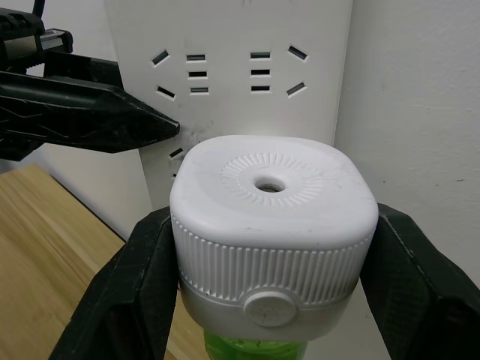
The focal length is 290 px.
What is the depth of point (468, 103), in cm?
10.9
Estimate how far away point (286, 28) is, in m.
0.104
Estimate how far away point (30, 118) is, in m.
0.109
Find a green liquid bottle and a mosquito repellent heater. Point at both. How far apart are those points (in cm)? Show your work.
Green liquid bottle: at (247, 348), depth: about 9.6 cm
Mosquito repellent heater: at (273, 226), depth: about 6.6 cm
Gap across the image: about 4.5 cm
Depth gap = 9.6 - 6.6 = 3.0 cm
Distance = sqrt(gap across the image^2 + depth gap^2) = sqrt(4.5^2 + 3.0^2) = 5.4 cm
